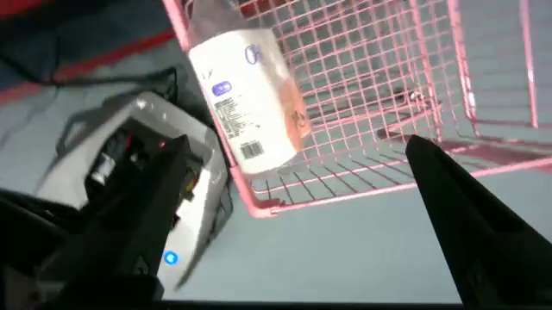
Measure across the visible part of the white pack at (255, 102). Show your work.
True span ≈ 16.0 cm
Endpoints: (224, 33), (283, 164)
Span in pixels = sqrt((283 - 224)^2 + (164 - 33)^2) = 144 px
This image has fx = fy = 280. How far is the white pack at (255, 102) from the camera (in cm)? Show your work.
Depth = focal length * true span / span in pixels = 280 * 16.0 / 144 = 31.1 cm
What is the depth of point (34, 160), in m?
1.085
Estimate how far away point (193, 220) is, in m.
0.932
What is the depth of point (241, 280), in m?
1.141
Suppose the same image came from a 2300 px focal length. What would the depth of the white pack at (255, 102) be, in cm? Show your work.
Depth = focal length * true span / span in pixels = 2300 * 16.0 / 144 = 255.6 cm
